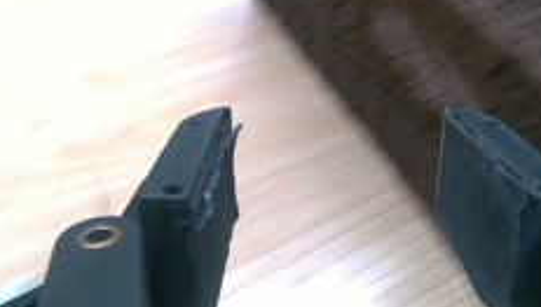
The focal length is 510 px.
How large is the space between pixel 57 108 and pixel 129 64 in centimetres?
5.4

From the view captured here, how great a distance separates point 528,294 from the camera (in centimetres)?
7.4

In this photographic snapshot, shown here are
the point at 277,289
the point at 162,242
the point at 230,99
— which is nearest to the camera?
the point at 162,242

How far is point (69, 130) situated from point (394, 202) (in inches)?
7.39

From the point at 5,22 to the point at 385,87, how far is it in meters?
0.272

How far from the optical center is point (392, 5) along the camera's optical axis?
229mm

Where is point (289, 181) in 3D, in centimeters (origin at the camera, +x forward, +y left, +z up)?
(27.4, -1.0, -1.5)

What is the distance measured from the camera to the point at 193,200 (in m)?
0.074

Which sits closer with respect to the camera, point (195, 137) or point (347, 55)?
point (195, 137)

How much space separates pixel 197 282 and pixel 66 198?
8.40 inches

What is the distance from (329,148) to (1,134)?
0.187 meters

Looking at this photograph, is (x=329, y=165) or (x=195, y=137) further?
(x=329, y=165)

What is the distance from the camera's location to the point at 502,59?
181mm

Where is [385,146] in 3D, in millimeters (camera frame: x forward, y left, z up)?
(279, -63, 4)

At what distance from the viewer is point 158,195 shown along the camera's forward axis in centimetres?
7.2

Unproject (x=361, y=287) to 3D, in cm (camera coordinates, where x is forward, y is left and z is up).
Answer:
(23.8, -4.2, -6.1)

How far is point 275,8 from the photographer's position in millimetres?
352

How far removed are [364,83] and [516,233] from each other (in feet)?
0.695

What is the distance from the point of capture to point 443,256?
247 millimetres

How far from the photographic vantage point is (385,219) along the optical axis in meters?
0.260

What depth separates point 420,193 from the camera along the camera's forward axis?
10.41 inches

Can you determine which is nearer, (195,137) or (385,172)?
(195,137)

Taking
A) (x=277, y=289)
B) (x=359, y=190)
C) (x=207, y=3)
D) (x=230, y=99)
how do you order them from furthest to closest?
(x=207, y=3) → (x=230, y=99) → (x=359, y=190) → (x=277, y=289)
